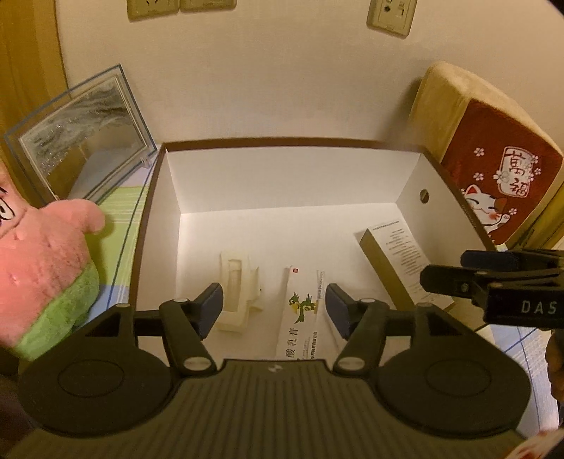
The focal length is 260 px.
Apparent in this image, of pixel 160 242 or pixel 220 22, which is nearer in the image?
pixel 160 242

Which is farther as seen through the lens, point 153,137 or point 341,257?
point 153,137

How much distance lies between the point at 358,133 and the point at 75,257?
1.704 feet

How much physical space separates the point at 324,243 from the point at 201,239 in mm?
159

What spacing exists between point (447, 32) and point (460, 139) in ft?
0.906

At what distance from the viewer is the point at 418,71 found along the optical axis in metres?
0.388

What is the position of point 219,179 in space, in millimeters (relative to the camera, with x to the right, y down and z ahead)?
(-67, -55, 313)

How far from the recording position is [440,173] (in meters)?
0.291

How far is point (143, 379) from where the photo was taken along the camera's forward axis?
0.050 meters

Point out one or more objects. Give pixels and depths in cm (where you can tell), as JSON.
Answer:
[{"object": "green bird", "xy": [303, 307], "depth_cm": 25.4}, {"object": "lucky cat", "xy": [486, 207], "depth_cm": 31.6}, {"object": "pink starfish plush", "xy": [46, 268]}]

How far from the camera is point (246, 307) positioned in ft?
0.824

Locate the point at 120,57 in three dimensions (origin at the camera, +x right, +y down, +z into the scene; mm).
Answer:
(-251, -272, 310)

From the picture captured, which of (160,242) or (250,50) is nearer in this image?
(160,242)

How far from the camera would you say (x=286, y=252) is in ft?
1.066

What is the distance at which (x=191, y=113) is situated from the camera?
421 mm

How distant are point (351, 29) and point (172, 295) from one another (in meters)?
0.467

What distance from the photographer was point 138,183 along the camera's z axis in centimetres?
38.2

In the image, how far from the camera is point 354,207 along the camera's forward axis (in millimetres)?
386
